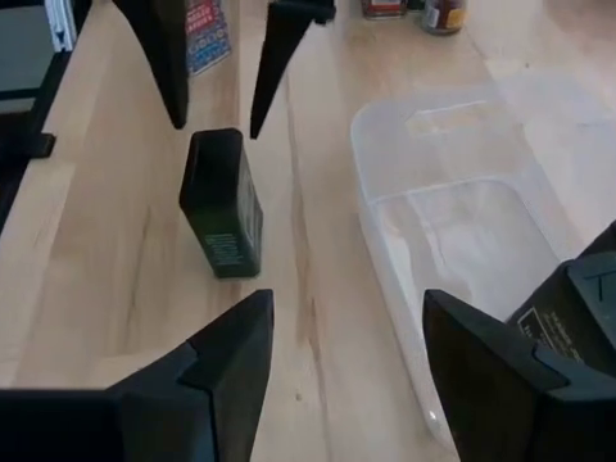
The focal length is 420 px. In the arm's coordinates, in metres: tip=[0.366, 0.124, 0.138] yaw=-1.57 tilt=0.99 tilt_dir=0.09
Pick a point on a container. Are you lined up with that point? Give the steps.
Container: at (220, 207)
Going straight down, the gripper lands at: (362, 419)
Offset right in the image ≈ -0.067 m
Offset up in the image ≈ 0.091 m
Image right, in the arm's axes = (cos(yaw), sin(yaw)) = (cos(-1.57), sin(-1.57)) = (0.001, -1.000)
Image up, in the arm's axes = (-sin(yaw), cos(yaw)) = (1.000, 0.001)
Move = offset right × image right + offset up × image up = -0.067 × (0.001, -1.000) + 0.091 × (1.000, 0.001) = (0.091, 0.067) m
Goal = tip + move = (0.366, 0.124) + (0.091, 0.067) = (0.457, 0.191) m
Distance to move = √(0.091² + 0.067²) = 0.113 m
Lined up (within 0.02 m)? 0.113 ≥ 0.02, so no
